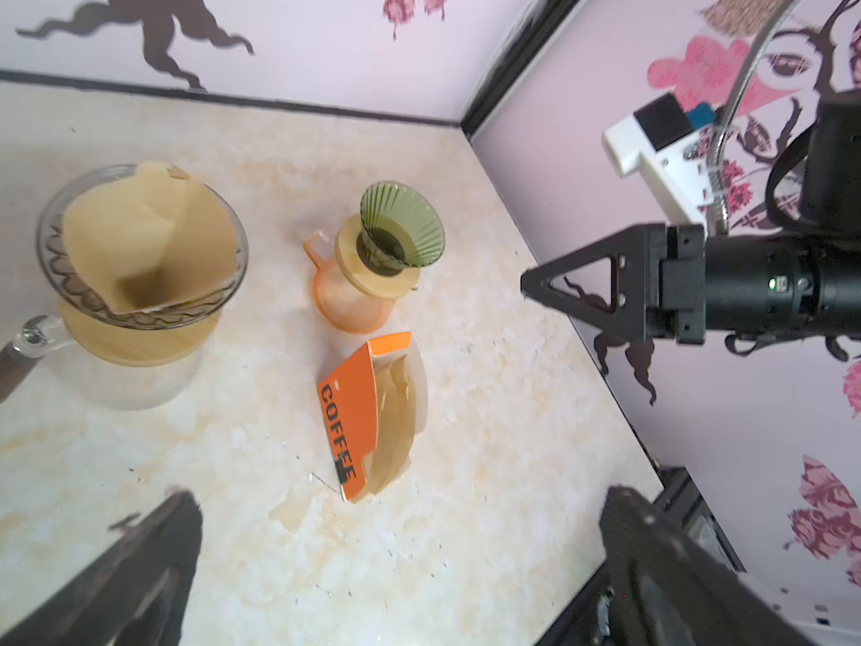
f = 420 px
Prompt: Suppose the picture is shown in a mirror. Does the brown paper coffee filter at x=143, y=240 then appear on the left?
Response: no

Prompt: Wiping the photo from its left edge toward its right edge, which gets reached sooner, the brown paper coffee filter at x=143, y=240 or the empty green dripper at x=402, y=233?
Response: the brown paper coffee filter

